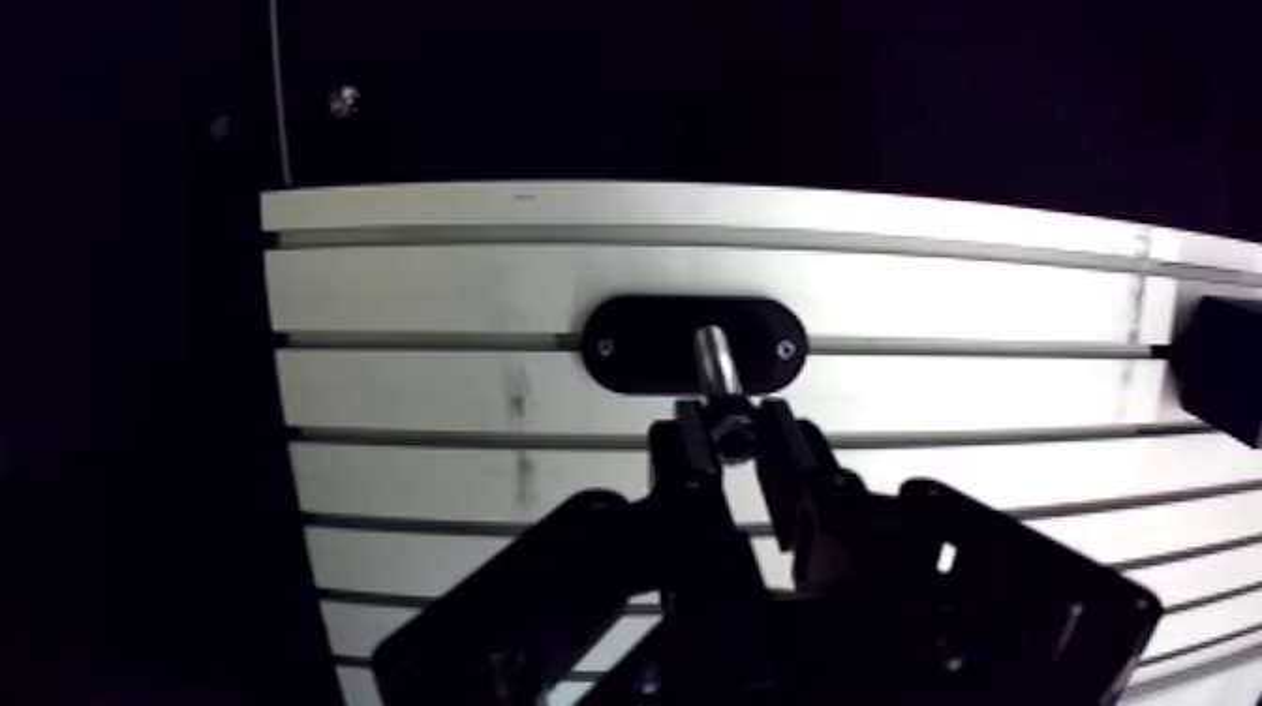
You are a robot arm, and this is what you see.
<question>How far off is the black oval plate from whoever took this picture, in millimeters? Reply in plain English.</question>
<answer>Around 322mm.</answer>
